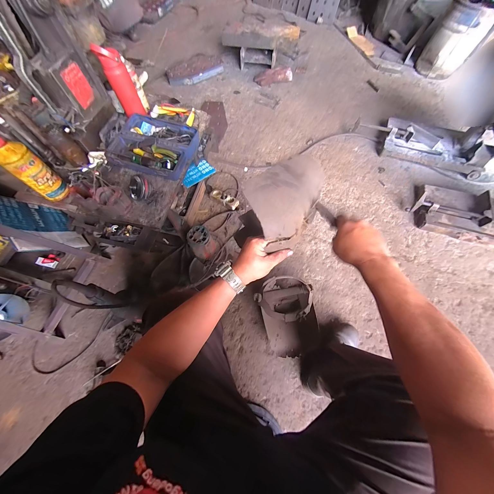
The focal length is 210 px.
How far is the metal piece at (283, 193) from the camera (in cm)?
45.9
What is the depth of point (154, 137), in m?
0.769
